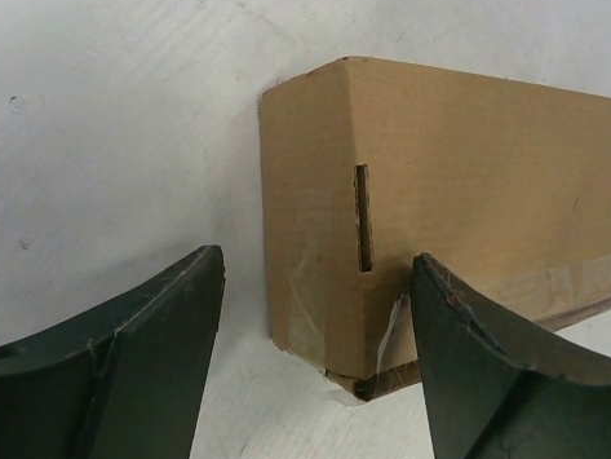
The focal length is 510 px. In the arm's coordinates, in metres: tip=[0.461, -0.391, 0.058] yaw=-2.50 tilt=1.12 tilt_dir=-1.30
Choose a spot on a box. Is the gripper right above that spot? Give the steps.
Box: at (503, 177)
Where the gripper would land: (287, 261)
Gap right in the image ≈ 0.072 m
Gap up in the image ≈ 0.031 m
Image right, in the arm's axes = (cos(yaw), sin(yaw)) = (cos(-2.50), sin(-2.50)) = (-0.801, -0.598)
Image up, in the arm's axes = (-sin(yaw), cos(yaw)) = (0.598, -0.801)
Move = gap right · image right + gap up · image up = 0.072 · (-0.801, -0.598) + 0.031 · (0.598, -0.801) = (-0.039, -0.068) m
Goal = tip + move = (0.461, -0.391) + (-0.039, -0.068) = (0.422, -0.459) m
Distance to move = √((-0.039)² + (-0.068)²) = 0.078 m
Lined up (within 0.02 m)? 0.078 ≥ 0.02, so no
